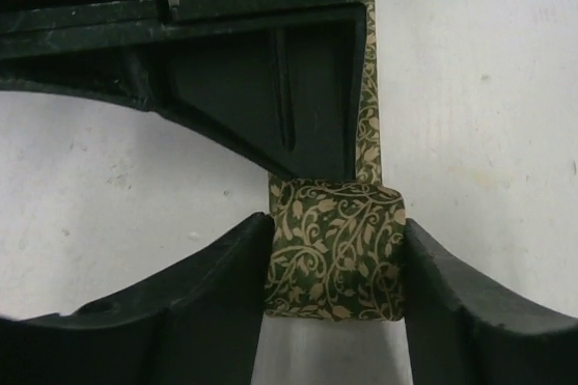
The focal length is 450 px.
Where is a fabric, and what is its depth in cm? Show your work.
Pixel: (333, 282)
Endpoints: (332, 320), (340, 183)
Apparent size = √((340 − 332)² + (320 − 183)²) = 137 px
Actual size ≈ 4.4 cm
Distance from the camera = focal length × actual size ÷ apparent size = 450 × 4.4 ÷ 137 = 14.5 cm
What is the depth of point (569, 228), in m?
0.189
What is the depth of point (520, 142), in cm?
20.3
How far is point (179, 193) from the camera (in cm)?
18.4
